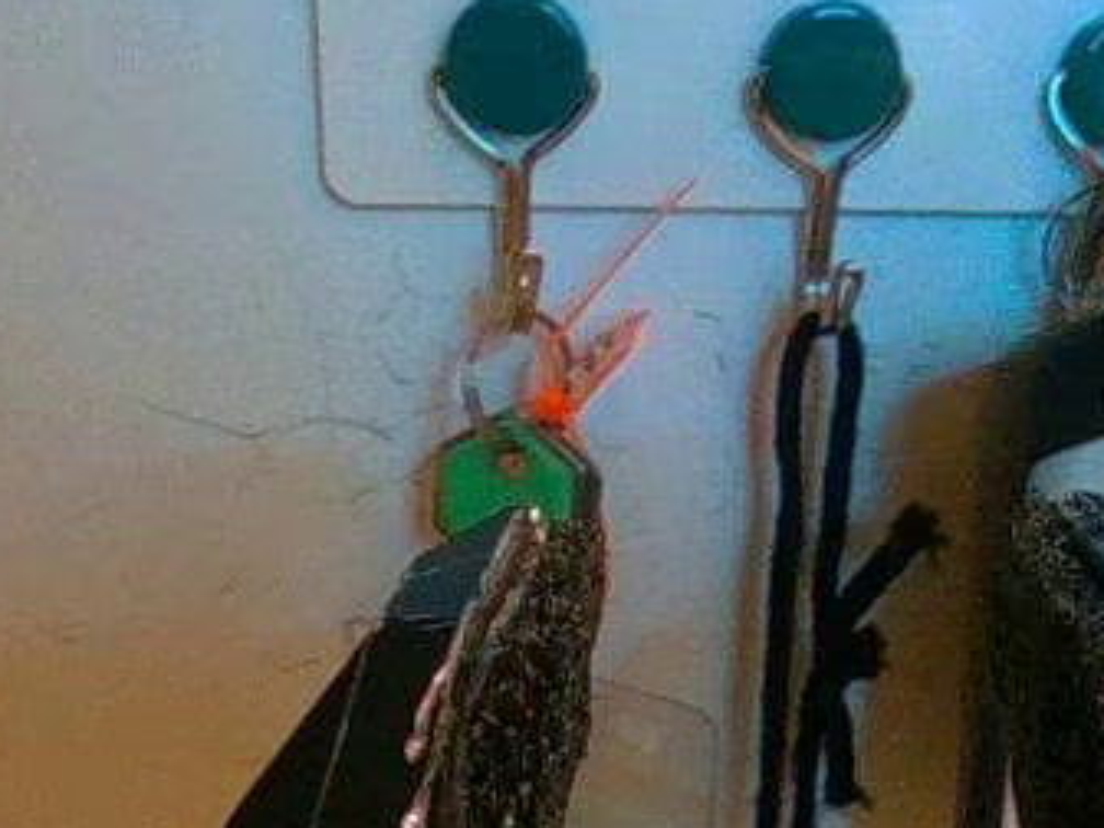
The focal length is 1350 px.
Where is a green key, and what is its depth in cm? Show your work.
Position in the image: (497, 468)
Opposite edges: (438, 480), (587, 458)
Size in pixels = sqrt((587 - 438)^2 + (480 - 458)^2) = 151 px
True size: about 1.7 cm
Distance = focal length * true size / size in pixels = 1350 * 1.7 / 151 = 15.2 cm
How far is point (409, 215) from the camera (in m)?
0.14
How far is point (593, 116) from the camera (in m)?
0.14
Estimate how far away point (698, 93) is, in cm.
13.9
